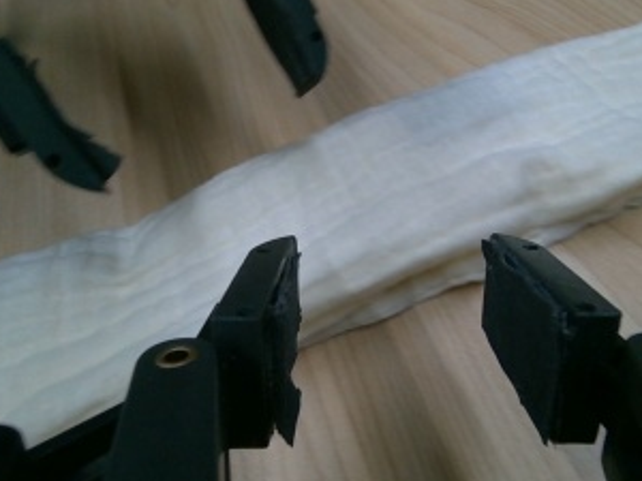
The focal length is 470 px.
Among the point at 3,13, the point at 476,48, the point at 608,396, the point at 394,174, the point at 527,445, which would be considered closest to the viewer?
the point at 608,396

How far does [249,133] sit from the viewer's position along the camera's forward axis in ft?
0.612

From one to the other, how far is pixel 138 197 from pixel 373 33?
0.124 meters

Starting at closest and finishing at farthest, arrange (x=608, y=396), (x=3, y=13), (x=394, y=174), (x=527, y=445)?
(x=608, y=396) → (x=527, y=445) → (x=394, y=174) → (x=3, y=13)

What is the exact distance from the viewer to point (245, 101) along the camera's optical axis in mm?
197

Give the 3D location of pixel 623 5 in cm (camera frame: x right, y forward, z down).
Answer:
(13.0, 19.0, -10.1)

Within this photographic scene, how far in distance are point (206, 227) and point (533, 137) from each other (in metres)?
0.108

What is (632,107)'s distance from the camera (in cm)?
14.5

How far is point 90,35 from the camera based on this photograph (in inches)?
9.71

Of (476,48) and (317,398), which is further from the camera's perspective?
(476,48)

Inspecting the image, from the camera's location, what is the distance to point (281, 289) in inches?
3.18

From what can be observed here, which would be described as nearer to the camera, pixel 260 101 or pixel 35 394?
pixel 35 394

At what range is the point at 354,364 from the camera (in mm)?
129

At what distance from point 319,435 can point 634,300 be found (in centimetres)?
9.4

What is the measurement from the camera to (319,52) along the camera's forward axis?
13.2cm

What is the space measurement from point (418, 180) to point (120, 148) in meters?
0.125

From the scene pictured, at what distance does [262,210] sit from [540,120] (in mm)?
93

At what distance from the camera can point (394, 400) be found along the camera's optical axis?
0.400 feet

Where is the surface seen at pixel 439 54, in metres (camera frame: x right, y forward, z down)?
(0.050, 0.193, -0.079)

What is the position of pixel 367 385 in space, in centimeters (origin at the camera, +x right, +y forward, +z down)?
(1.3, 12.5, 3.9)

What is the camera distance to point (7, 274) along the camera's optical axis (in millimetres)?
160

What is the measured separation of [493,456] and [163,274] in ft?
0.356

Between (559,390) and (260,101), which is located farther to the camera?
(260,101)
